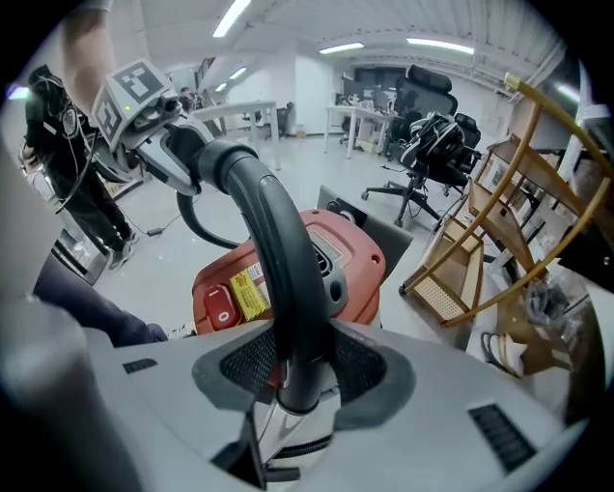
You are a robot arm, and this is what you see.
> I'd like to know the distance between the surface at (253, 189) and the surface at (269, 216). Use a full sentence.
The distance from the surface at (253, 189) to the surface at (269, 216) is 2.4 centimeters.
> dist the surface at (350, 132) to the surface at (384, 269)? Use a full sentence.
Measured in 3D, the distance from the surface at (350, 132) to the surface at (384, 269) is 236.7 centimeters.
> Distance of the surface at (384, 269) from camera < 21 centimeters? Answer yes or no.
yes
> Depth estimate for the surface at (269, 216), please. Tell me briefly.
The depth of the surface at (269, 216) is 9.7 centimeters.
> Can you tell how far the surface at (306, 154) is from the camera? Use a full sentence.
In this image, the depth of the surface at (306, 154) is roughly 216.2 centimeters.
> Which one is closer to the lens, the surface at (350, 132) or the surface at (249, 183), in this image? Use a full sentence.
Looking at the surface at (350, 132) and the surface at (249, 183), what sits nearer the lens is the surface at (249, 183).
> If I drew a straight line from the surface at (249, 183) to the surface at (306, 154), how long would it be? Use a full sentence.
From the surface at (249, 183) to the surface at (306, 154) it is 252.2 centimeters.
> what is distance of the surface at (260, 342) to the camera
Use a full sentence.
The distance from the camera to the surface at (260, 342) is 8.3 centimeters.
